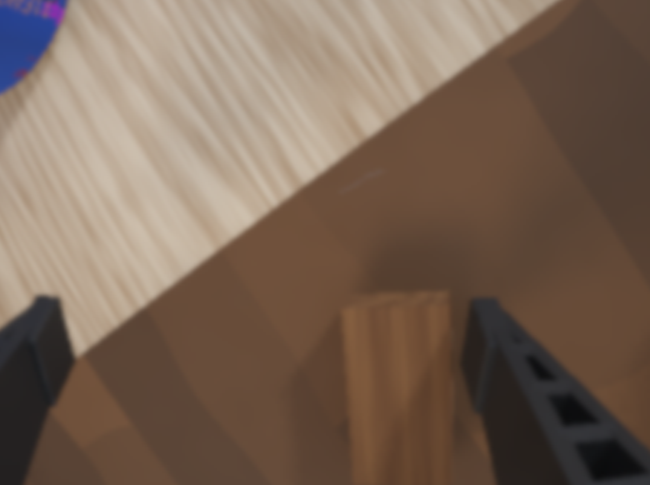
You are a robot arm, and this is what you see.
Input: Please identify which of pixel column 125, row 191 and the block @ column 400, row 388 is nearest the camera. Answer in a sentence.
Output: Of the two, pixel column 125, row 191 and the block @ column 400, row 388, the one nearest the camera is the block @ column 400, row 388.
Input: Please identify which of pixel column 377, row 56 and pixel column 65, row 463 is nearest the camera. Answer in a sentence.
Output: Of the two, pixel column 377, row 56 and pixel column 65, row 463, the one nearest the camera is pixel column 377, row 56.
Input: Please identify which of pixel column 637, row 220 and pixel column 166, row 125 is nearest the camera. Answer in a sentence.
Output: Of the two, pixel column 637, row 220 and pixel column 166, row 125, the one nearest the camera is pixel column 637, row 220.
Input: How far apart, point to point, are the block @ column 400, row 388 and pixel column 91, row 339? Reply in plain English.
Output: Straight-line distance, the block @ column 400, row 388 to pixel column 91, row 339: 0.086 meters.
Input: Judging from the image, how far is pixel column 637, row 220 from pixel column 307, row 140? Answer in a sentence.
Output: A string stretched from pixel column 637, row 220 to pixel column 307, row 140 would measure 0.078 meters.
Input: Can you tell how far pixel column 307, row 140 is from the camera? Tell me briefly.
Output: Pixel column 307, row 140 is at a depth of 0.143 meters.
